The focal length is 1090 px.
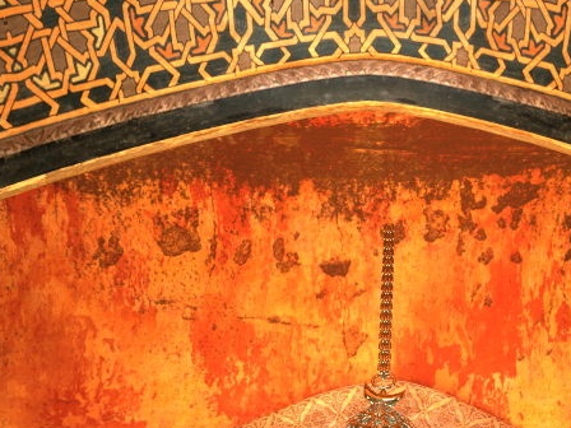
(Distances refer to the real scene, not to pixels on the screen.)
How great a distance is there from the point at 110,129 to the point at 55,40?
0.39 metres

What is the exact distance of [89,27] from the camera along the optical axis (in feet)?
11.5

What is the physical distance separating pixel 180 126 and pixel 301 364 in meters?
2.01

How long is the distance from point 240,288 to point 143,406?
2.43 feet

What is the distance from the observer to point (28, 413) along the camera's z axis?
557 cm

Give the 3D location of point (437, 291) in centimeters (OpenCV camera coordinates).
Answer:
(79, 39, 547)

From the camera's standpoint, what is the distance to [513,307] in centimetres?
542

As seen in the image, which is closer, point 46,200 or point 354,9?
point 354,9

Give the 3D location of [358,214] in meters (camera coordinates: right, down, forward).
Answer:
(0.37, 0.00, 5.41)

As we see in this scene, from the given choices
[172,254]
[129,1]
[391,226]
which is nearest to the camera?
[129,1]

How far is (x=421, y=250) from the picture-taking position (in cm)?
544

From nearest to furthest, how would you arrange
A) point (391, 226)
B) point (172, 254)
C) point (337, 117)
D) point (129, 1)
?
point (129, 1)
point (337, 117)
point (391, 226)
point (172, 254)

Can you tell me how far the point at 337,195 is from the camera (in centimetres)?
536

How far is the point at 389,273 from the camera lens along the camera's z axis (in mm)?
4961

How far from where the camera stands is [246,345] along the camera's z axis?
555cm

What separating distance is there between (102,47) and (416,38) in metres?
1.04

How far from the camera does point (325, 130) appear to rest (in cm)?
501

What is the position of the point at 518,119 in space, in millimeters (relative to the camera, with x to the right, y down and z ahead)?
(814, -334, 3744)

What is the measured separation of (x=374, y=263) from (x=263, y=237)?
57 cm

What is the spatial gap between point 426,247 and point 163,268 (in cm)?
132

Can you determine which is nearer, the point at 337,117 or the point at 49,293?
the point at 337,117

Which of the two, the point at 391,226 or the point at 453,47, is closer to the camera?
the point at 453,47

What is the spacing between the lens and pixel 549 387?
5.31 meters
